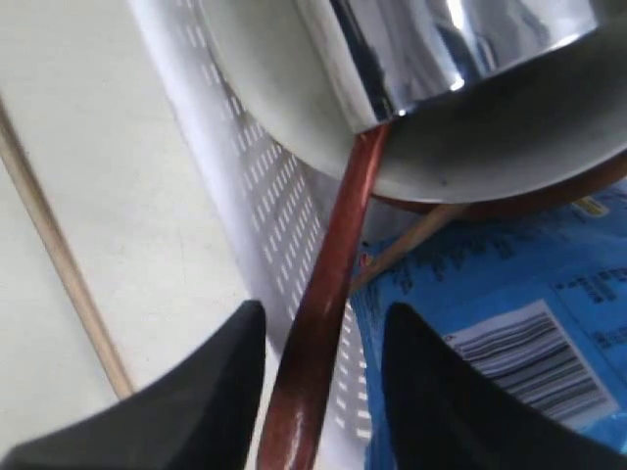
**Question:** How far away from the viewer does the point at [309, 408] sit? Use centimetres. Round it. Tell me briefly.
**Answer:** Roughly 10 cm from the viewpoint.

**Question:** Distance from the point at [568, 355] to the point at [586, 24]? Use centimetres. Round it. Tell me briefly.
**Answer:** ~7 cm

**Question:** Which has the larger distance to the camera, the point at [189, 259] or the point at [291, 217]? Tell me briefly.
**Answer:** The point at [189, 259].

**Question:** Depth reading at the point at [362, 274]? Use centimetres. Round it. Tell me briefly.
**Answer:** Roughly 18 cm.

